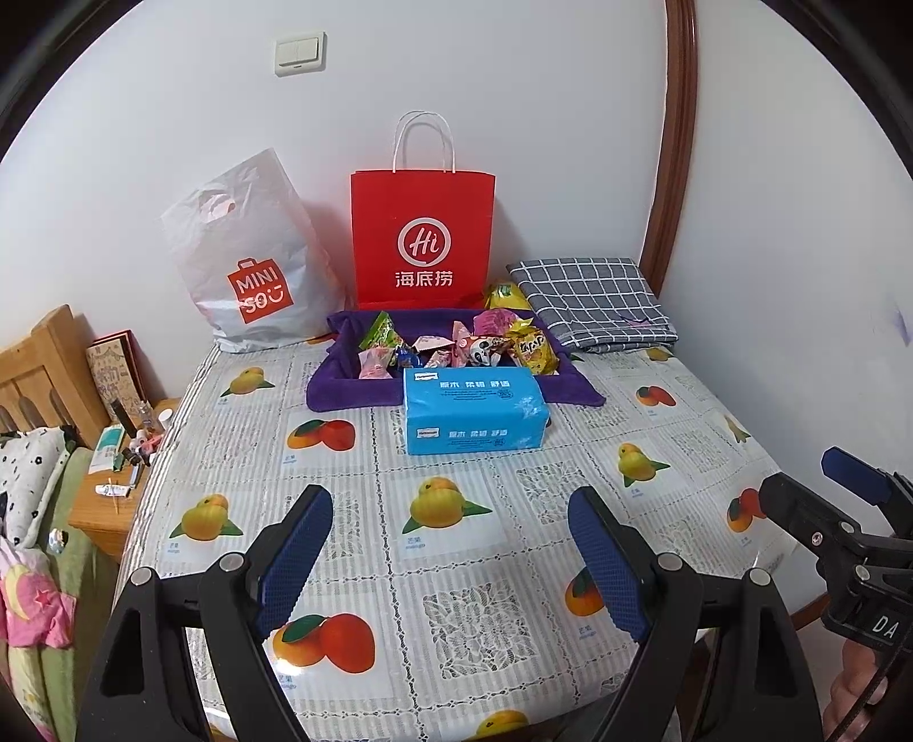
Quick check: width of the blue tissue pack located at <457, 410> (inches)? Side to side, the width of the blue tissue pack located at <457, 410> is about 3.8 inches.
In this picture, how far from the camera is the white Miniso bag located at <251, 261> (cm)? The estimated depth of the white Miniso bag located at <251, 261> from the camera is 43.3 centimeters.
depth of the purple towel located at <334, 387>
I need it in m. The distance between the lens and the purple towel located at <334, 387> is 0.418 meters.
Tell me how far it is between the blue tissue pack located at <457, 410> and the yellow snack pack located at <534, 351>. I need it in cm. The vector from the blue tissue pack located at <457, 410> to the yellow snack pack located at <534, 351> has a length of 16.4 centimeters.
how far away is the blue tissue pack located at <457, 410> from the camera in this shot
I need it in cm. Seen from the camera, the blue tissue pack located at <457, 410> lies at a depth of 35.8 centimeters.
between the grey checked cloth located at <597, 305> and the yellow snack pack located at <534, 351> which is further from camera Looking at the grey checked cloth located at <597, 305> and the yellow snack pack located at <534, 351>, the one further back is the grey checked cloth.
